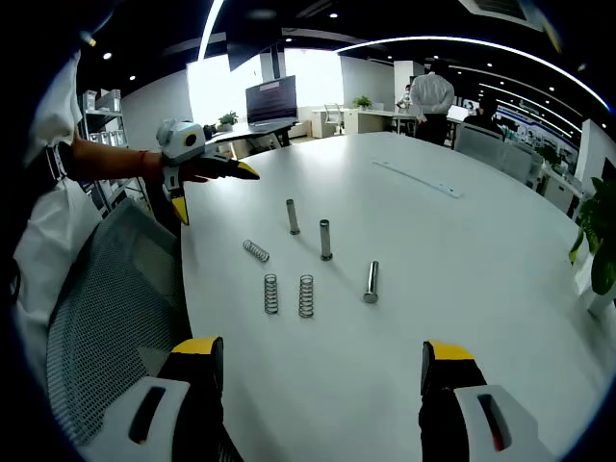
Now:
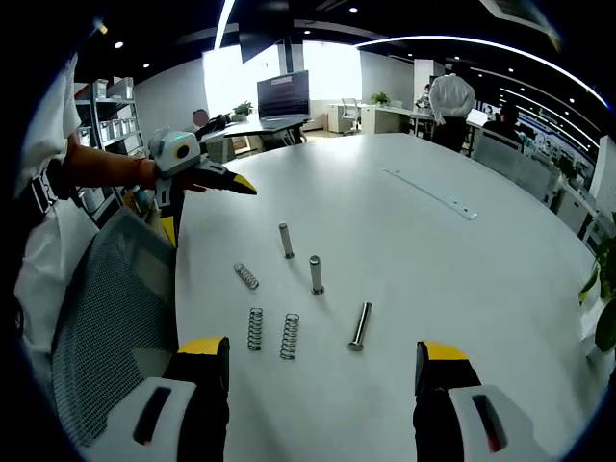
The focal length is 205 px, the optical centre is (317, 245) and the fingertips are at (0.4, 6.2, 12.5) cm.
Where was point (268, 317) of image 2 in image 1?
[281, 284]
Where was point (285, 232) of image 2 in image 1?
[291, 207]
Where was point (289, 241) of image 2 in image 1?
[295, 216]
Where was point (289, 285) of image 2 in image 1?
[298, 255]
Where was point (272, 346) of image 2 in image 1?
[288, 309]
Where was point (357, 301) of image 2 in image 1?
[364, 262]
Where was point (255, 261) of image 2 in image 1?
[262, 239]
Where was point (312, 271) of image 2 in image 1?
[321, 235]
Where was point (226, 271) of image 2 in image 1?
[235, 250]
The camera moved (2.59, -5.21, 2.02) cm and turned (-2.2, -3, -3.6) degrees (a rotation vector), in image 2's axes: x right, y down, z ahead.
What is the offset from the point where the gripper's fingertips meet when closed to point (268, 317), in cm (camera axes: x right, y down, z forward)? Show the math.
Match in image 1: (281, 284)
Lens distortion: too large to triangulate
Estimated depth ≈ 23.3 cm
Right of the camera ≈ -5.9 cm
Down from the camera ≈ 8.7 cm
From the fingertips = (right, down, depth) − fingertips = (-5.9, 8.7, 23.3) − (0.4, 6.2, 12.5) = (-6.3, 2.5, 10.8) cm
Between the fingers? no
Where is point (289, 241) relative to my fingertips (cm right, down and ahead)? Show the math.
Match in image 1: (295, 216)
Lens distortion: small
Without the rotation = (295, 216) rotated by (2.2, 3, 3.6) degrees = (308, 207)
Parallax in y = 207 − 241 = -34 px
Pixels from centre = 207 − 245 = -38 px
Depth = (focal length × move down − pixels from centre × move ahead) / parallax = (205 × (-5.21) − (-38) × 2.02) / (-34) = (-1068.05 − (-76.76)) / (-34) = -991.29 / (-34) = 29.2 cm
Right of the camera = (x − centre x) × depth / focal length = (289 − 317) × 29.2 / 205 = -4.0 cm
Down from the camera = (y − centre y) × depth / focal length = (241 − 245) × 29.2 / 205 = -0.6 cm
From the fingertips = (right, down, depth) − fingertips = (-4.0, -0.6, 29.2) − (0.4, 6.2, 12.5) = (-4.4, -6.8, 16.7) cm
Between the fingers? no
